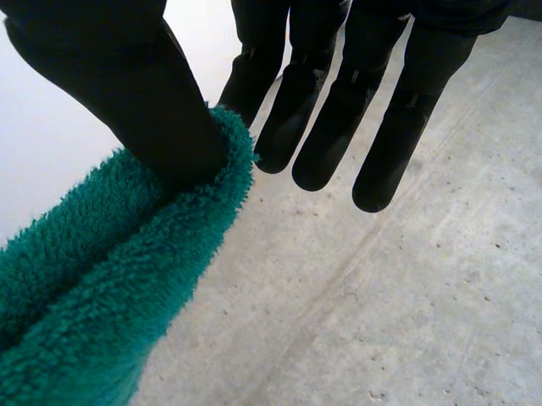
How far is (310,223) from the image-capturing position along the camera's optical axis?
784 mm

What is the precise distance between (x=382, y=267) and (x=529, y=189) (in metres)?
0.380

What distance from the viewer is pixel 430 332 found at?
0.605 meters

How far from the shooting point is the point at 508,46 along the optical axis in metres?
1.003

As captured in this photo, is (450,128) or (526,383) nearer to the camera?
(526,383)

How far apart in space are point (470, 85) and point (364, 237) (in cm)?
58.4

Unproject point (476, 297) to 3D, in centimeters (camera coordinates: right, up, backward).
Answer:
(39.3, -18.4, -62.4)

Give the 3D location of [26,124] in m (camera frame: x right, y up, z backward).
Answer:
(-0.443, 0.139, -0.606)

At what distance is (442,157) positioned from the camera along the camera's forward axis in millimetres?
819

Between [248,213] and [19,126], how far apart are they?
1.621 feet

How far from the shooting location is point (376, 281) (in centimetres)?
67.7

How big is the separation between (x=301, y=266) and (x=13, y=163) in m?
0.604

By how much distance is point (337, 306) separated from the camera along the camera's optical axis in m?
0.663

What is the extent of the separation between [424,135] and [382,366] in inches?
22.83

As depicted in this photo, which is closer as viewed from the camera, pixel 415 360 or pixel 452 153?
pixel 415 360

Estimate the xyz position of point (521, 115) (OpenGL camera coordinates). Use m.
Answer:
(0.648, 0.217, -0.845)

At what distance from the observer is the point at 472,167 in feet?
2.581

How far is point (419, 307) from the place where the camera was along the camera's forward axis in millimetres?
633

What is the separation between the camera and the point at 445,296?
63.5 centimetres

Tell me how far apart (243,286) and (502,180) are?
0.632m
